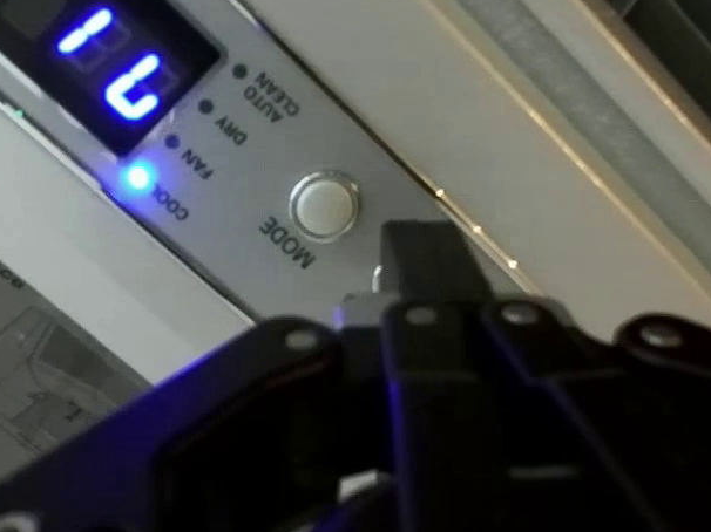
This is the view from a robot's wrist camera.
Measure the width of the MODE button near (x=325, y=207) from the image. 0.015 m
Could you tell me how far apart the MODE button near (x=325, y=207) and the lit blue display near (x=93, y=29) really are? 0.059 m
